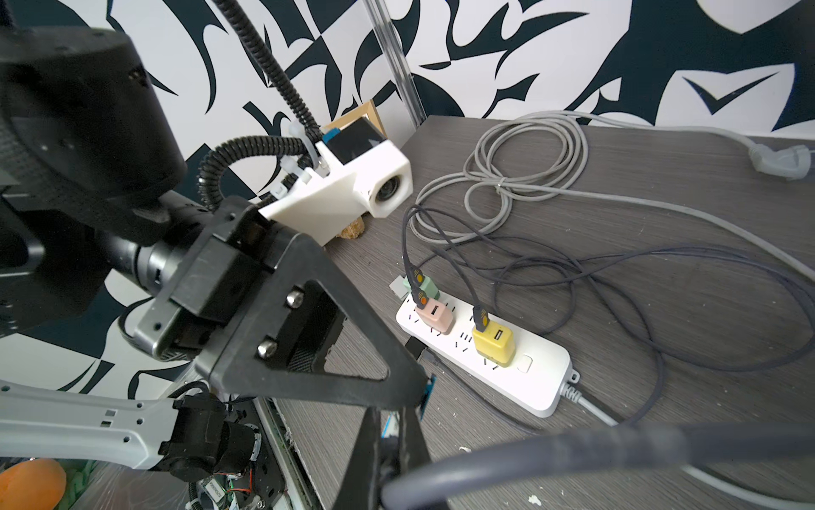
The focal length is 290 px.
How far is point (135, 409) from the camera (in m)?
0.340
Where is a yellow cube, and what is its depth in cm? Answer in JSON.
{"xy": [493, 342], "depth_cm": 30.7}
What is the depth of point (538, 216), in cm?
45.3
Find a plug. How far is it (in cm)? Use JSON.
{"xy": [437, 315], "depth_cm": 36.7}
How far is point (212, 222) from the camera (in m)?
0.117
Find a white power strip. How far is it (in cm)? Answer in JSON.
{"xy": [530, 381], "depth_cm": 31.1}
